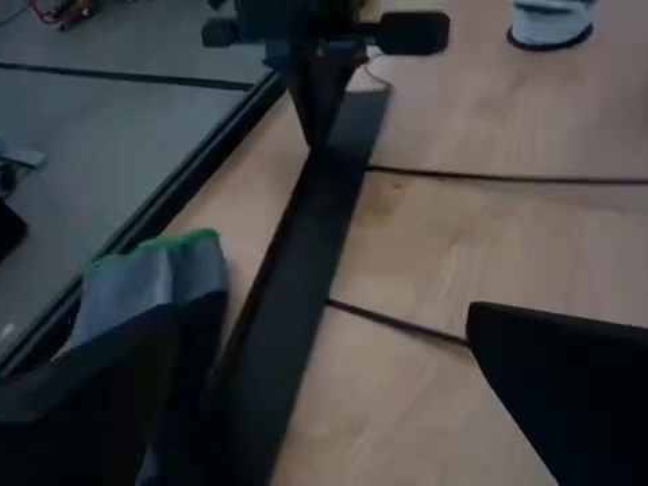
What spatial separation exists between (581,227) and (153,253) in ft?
0.859

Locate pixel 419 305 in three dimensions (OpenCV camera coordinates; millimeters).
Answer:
(55, 37, 262)

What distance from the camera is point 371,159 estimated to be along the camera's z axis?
0.352 meters

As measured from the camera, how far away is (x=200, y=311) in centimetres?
26.5

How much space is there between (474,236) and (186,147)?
5.941 ft

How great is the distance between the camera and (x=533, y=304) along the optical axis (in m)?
0.249

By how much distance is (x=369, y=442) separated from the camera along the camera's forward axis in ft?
0.716

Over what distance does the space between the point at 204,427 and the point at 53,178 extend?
2.178m

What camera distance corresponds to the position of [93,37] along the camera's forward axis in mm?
3031

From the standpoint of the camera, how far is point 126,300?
0.811 feet

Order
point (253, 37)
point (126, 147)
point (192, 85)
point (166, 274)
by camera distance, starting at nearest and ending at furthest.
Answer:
point (166, 274) → point (253, 37) → point (126, 147) → point (192, 85)

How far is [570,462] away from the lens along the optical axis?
0.265 feet

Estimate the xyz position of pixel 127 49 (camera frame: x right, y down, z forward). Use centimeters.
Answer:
(-127.8, -126.1, 274.3)

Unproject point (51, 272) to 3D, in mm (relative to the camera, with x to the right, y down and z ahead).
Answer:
(-1026, 109, 1563)

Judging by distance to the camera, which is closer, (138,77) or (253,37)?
(253,37)

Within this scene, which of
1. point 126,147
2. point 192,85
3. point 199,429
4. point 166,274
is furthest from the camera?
point 192,85

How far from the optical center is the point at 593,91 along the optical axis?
0.350 meters

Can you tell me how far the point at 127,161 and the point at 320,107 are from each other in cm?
184.5

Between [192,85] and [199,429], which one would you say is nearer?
[199,429]

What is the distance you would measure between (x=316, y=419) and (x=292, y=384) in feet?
0.078

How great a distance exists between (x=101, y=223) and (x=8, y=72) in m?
2.287

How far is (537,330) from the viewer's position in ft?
0.284

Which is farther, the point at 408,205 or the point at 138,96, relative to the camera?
the point at 138,96
